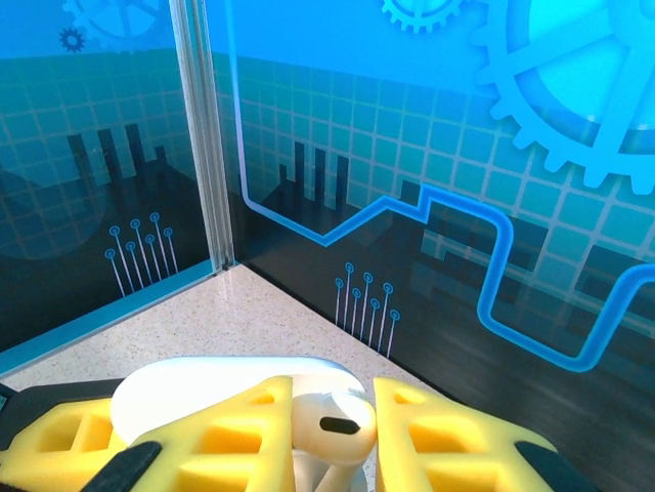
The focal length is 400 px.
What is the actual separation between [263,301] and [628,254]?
556 millimetres

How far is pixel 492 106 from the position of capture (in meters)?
0.393

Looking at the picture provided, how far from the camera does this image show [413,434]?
7.0 centimetres

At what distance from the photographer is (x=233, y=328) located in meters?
0.682

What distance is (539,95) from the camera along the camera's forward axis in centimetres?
36.1

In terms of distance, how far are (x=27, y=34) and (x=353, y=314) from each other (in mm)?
596

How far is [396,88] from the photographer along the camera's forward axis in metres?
0.458

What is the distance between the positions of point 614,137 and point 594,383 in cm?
25.6

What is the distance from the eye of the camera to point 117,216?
691 mm

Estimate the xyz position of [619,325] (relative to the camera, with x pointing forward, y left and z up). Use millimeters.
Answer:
(384, -282, -73)

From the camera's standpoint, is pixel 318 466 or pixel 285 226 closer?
pixel 318 466

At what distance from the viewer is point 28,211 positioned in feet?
1.937

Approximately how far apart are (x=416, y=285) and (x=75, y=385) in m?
0.467

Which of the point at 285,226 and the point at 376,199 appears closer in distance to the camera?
the point at 376,199

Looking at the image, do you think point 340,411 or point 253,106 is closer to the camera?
point 340,411

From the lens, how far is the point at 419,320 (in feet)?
1.852

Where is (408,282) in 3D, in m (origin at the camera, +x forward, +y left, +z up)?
(0.552, -0.110, -0.044)
